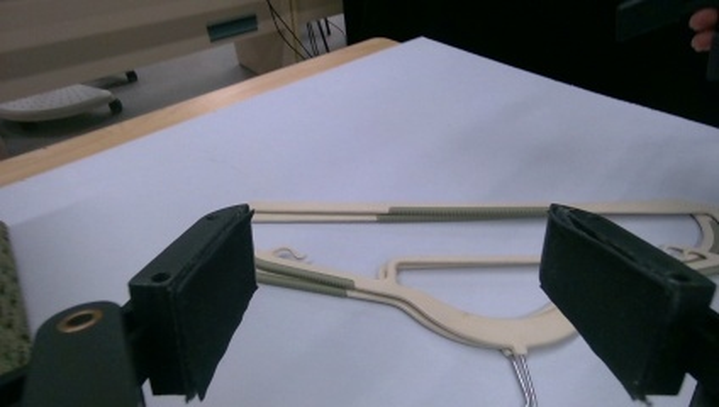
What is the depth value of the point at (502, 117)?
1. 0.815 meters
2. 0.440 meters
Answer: 2. 0.440 meters
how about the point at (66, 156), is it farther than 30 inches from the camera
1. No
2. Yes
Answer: 1. No
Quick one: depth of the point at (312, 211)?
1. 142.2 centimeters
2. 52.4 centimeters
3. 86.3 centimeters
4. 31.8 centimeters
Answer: 4. 31.8 centimeters
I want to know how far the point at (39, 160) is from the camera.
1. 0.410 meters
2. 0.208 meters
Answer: 1. 0.410 meters
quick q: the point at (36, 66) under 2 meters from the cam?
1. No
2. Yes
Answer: 2. Yes
